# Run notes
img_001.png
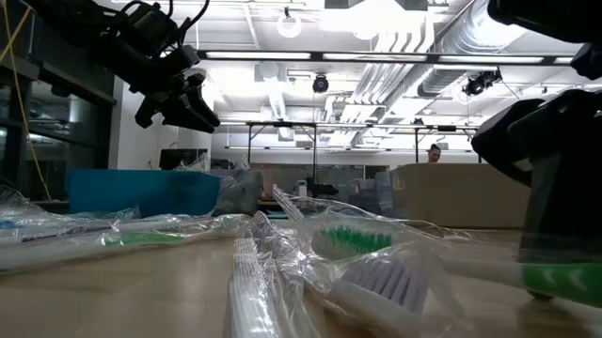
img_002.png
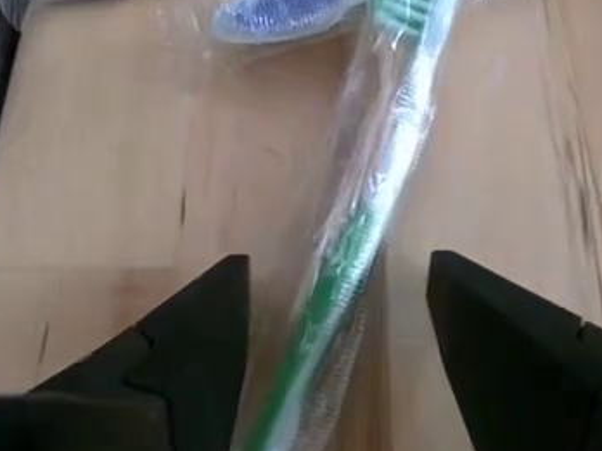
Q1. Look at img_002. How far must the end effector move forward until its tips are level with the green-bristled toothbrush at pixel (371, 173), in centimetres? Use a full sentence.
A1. The along-axis distance from the fingertips to the green-bristled toothbrush at pixel (371, 173) works out to 1.0 centimeters.

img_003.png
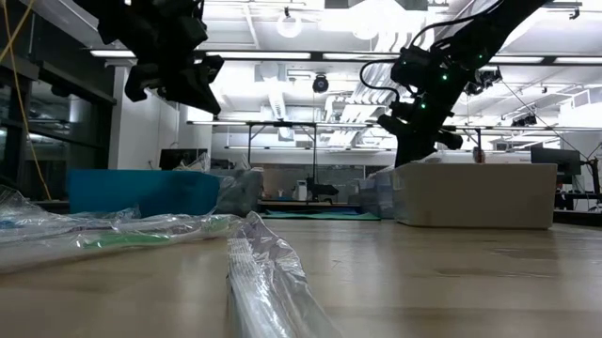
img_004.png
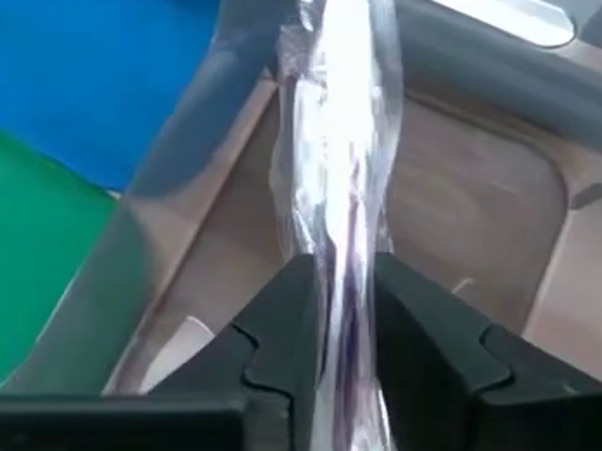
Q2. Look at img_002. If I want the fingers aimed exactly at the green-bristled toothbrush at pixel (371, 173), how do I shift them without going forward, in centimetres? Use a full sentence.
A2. For the TCP to aim directly at the green-bristled toothbrush at pixel (371, 173), the required in-plane correction is 0.5 centimeters to the right and 1.6 centimeters up.

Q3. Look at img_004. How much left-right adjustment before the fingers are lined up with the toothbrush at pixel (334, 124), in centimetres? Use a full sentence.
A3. The horizontal offset in the image from the tool tip to the toothbrush at pixel (334, 124) is 0.3 centimeters to the left.

